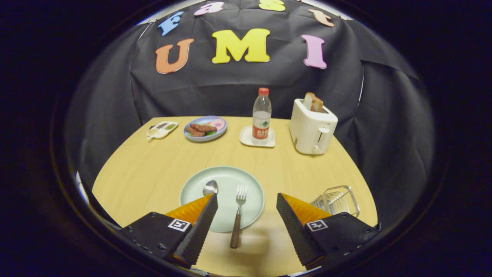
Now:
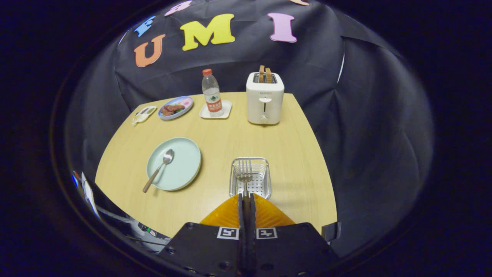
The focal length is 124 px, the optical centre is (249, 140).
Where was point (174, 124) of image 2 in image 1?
[207, 148]
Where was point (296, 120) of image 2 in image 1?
[335, 149]
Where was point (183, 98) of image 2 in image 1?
[213, 118]
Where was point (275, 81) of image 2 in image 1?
[325, 111]
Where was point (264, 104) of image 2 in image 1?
[320, 134]
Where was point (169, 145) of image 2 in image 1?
[211, 174]
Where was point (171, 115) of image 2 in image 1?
[202, 136]
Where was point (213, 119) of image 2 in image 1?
[257, 147]
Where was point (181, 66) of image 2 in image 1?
[208, 82]
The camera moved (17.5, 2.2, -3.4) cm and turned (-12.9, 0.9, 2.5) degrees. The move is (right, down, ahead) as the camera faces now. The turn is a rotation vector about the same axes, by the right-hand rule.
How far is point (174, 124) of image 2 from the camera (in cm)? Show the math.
Match in image 1: (207, 148)
Lens distortion: too large to triangulate
Estimated depth ~ 49.4 cm
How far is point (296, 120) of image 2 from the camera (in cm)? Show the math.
Match in image 1: (335, 149)
Lens distortion: too large to triangulate
Estimated depth ~ 47.7 cm
